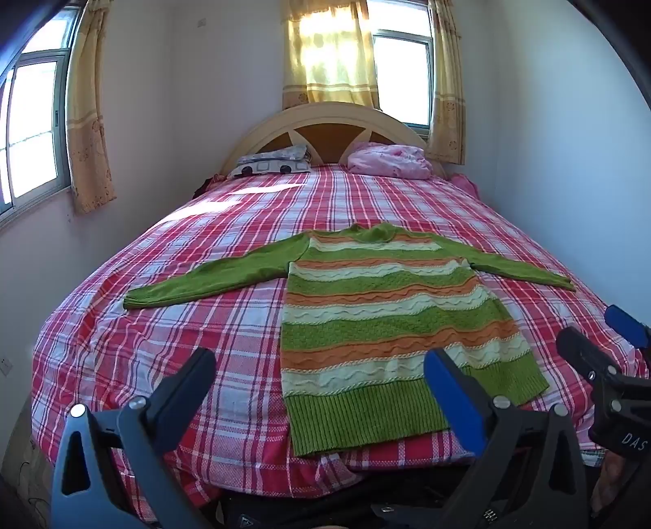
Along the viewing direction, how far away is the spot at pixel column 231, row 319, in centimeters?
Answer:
39.2 cm.
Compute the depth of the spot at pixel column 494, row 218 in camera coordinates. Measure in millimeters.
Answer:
836 mm.
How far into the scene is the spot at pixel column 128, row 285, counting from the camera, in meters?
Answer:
0.477 m.
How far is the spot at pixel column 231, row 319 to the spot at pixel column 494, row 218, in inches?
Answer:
41.1 in.
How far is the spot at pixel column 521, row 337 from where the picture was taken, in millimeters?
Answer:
299 mm.
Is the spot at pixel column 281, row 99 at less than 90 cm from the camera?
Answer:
Nope.
